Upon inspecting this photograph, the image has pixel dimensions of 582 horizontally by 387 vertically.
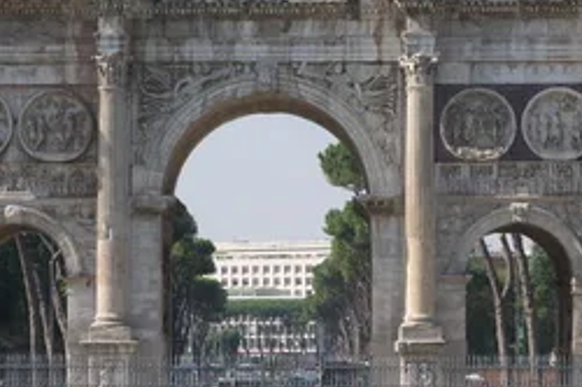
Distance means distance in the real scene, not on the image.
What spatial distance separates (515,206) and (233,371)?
17.9 feet

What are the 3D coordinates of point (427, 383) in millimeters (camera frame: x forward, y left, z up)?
(38194, -2174, -3029)

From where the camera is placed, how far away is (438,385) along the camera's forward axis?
3817 cm

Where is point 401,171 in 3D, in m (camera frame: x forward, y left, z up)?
(39.02, -1.81, 0.36)

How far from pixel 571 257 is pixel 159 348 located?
22.7 feet

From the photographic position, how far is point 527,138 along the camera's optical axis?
39.2 metres

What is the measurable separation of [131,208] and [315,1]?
14.9ft

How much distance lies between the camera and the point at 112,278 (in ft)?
126

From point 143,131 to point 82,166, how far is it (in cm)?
118

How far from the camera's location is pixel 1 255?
77089 millimetres

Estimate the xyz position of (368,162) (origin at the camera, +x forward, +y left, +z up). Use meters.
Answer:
(39.19, -1.28, 0.52)

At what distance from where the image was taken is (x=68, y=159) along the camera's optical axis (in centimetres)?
3936

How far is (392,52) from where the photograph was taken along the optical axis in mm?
39127

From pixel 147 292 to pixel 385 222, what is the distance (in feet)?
13.4

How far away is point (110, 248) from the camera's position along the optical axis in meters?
38.6

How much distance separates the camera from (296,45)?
128 feet

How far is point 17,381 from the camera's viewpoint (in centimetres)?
3929

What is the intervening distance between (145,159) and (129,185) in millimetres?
536
